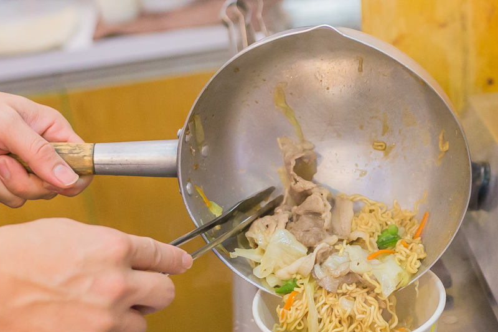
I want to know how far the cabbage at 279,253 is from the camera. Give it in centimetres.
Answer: Maybe 69.9cm.
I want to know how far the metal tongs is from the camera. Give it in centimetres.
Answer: Maybe 70.8cm.
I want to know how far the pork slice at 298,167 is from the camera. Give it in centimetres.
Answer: Maybe 73.6cm.
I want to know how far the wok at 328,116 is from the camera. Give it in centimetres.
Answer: Maybe 72.2cm.
